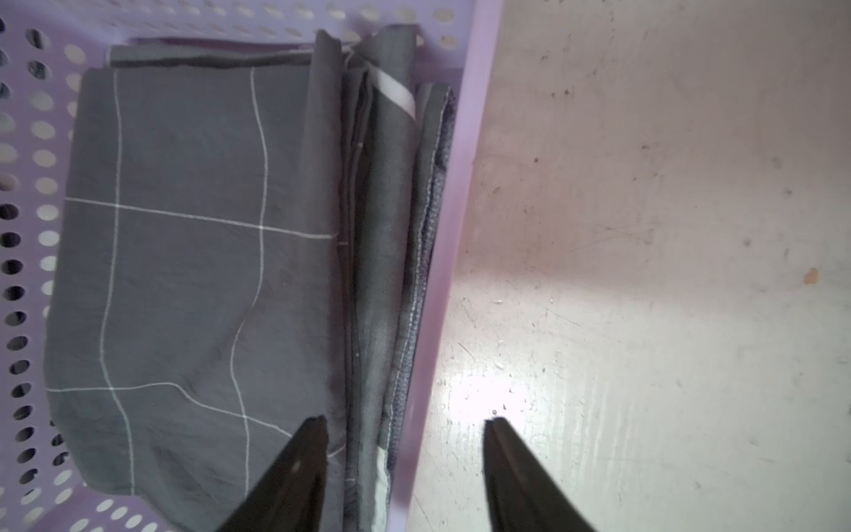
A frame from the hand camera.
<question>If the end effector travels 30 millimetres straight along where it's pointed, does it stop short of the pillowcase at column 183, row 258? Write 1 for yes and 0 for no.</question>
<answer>1</answer>
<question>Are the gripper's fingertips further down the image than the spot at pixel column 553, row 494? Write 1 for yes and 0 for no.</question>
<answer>0</answer>
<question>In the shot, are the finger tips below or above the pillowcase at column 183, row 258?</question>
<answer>below</answer>
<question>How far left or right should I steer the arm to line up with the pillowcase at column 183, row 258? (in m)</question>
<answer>0.111 left</answer>
